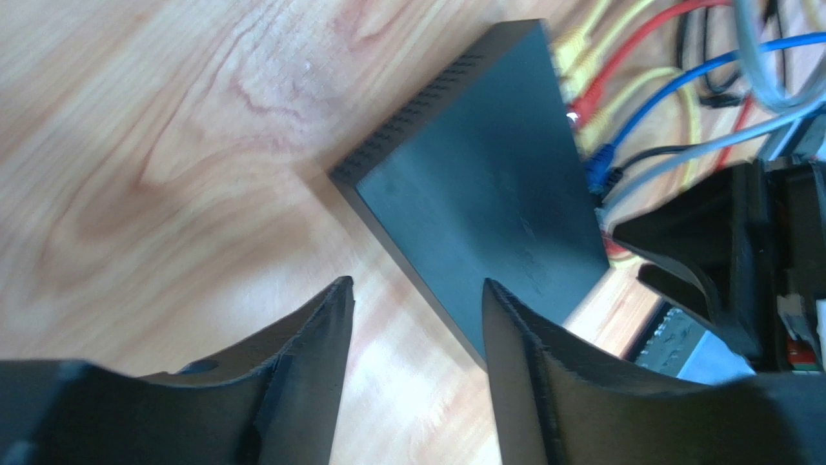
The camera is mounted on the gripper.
The distance from the fingertips to the matte black switch is 5.4 cm.
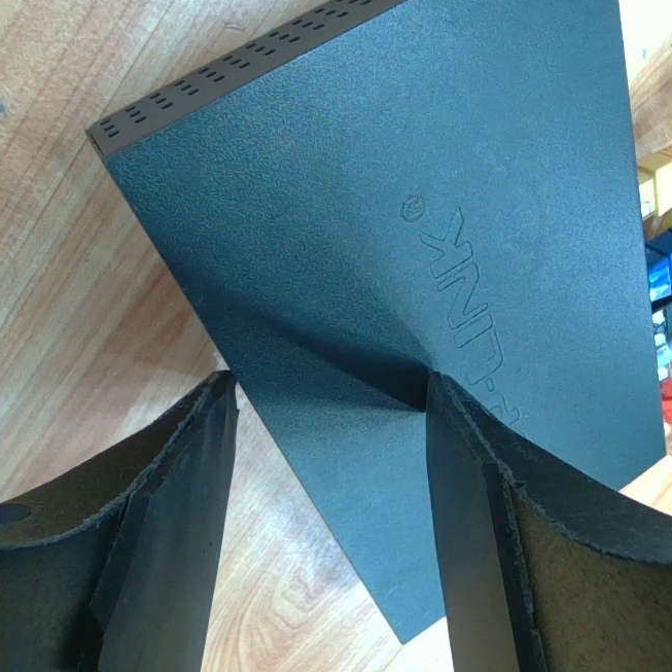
The distance from the fingertips to the switch near (376, 178) is 5.2 cm.
